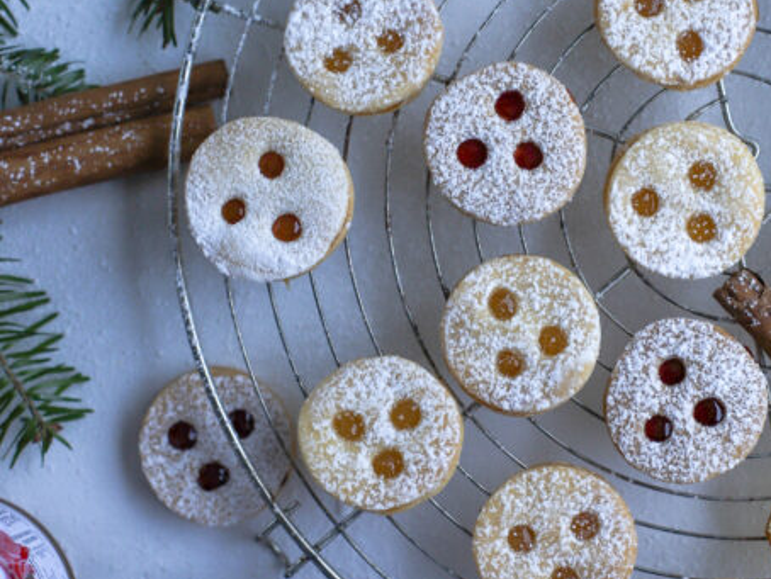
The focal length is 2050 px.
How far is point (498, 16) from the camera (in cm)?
58.0
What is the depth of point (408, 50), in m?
0.54
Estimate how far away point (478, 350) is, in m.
0.55
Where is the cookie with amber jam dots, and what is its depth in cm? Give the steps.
Location: (269, 199)
Edges: (187, 184), (354, 213)
Size in pixels = √((354 − 187)² + (213 − 184)²) = 169 px
Physical size ≈ 4.5 cm
Depth = focal length × physical size / size in pixels = 2050 × 4.5 / 169 = 54.6 cm
